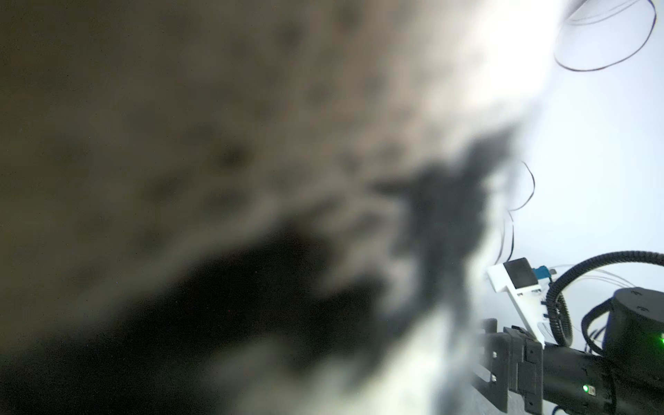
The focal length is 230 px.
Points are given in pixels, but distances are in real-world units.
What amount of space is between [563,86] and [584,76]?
27mm

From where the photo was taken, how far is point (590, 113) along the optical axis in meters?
0.425

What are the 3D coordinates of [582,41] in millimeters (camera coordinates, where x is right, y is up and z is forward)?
(451, 281, 414)

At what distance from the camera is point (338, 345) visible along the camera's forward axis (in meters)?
0.187

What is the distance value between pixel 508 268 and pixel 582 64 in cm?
40.8

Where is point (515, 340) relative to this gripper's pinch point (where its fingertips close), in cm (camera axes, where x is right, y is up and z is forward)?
(19.8, -8.1, 15.2)

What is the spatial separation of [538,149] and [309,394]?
63.8 centimetres

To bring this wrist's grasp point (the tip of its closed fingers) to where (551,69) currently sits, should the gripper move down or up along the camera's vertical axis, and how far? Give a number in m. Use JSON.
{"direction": "up", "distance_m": 0.304}

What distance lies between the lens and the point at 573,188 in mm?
464

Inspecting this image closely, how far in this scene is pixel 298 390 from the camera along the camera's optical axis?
16.4 centimetres

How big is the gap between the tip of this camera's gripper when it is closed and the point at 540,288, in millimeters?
317

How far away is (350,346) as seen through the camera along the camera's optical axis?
196mm

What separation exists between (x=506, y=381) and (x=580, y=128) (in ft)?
1.536

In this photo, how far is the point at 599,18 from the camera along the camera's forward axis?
396mm

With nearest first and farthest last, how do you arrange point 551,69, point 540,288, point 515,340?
1. point 515,340
2. point 540,288
3. point 551,69

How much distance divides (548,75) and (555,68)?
0.014 m

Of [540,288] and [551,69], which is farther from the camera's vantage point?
[551,69]

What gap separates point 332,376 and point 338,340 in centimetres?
2.4

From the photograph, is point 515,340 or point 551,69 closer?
point 515,340

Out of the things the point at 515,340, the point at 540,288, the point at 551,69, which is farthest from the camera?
the point at 551,69

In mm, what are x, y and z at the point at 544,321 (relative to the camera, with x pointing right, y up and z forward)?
(254, -124, 274)

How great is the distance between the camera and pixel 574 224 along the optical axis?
47.3 cm

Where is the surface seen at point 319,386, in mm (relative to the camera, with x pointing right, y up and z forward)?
(-3, -46, 63)

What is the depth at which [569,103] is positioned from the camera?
17.39 inches

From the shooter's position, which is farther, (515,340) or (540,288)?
(540,288)

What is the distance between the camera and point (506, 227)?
1.846 ft
